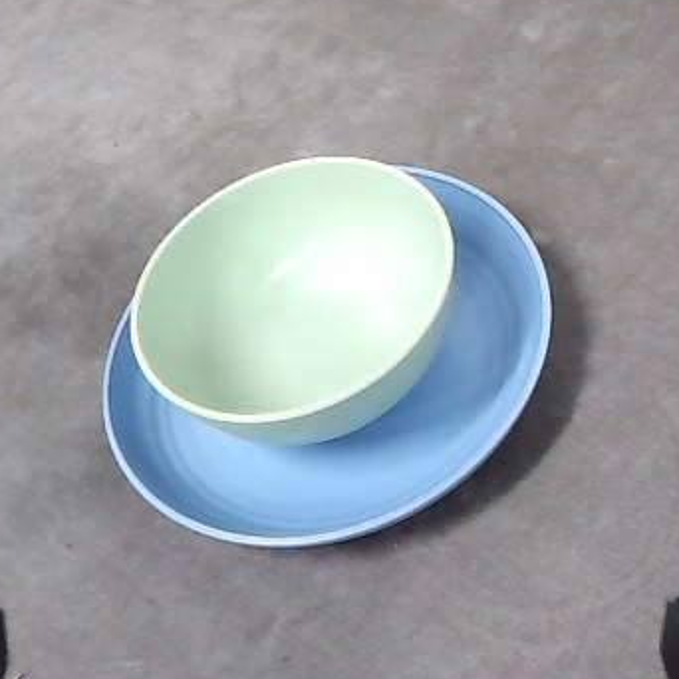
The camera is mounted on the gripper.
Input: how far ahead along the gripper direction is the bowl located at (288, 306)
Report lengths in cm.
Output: About 29.6 centimeters.
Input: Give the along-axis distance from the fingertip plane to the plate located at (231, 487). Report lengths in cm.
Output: 23.4 centimeters in the pointing direction.
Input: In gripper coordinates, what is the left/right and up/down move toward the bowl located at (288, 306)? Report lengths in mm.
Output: Shift 21 millimeters to the left and 30 millimeters down.
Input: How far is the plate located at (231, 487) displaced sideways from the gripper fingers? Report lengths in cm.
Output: 4.3 centimeters to the left.
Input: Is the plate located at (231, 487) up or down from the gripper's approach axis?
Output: You'd move down.
